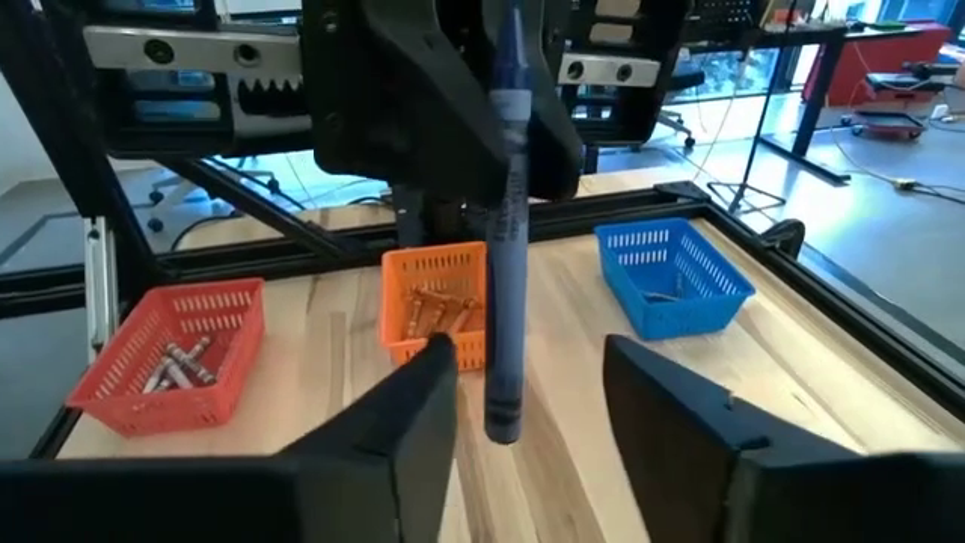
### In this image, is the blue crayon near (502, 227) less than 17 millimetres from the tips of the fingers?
No

